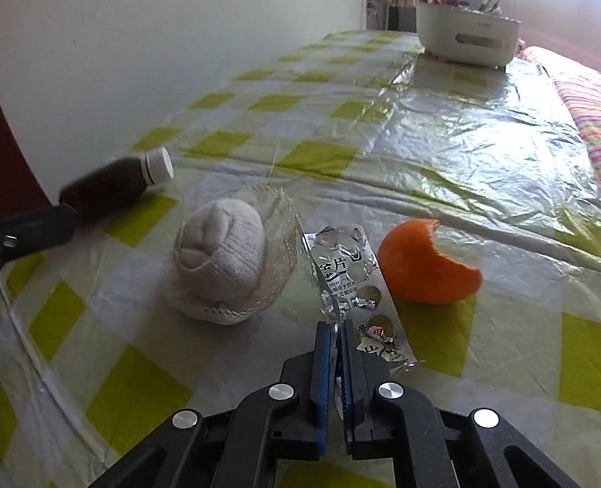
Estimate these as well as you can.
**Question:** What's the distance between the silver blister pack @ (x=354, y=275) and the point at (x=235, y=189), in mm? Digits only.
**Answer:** 133

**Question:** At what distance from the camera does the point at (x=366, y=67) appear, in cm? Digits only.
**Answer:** 43.7

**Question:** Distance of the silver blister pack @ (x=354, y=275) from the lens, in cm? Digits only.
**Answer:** 14.6

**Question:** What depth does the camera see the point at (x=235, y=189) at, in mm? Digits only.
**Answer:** 237

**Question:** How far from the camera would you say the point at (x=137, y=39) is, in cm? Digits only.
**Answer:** 45.0

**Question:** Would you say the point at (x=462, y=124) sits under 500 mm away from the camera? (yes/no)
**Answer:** Yes.

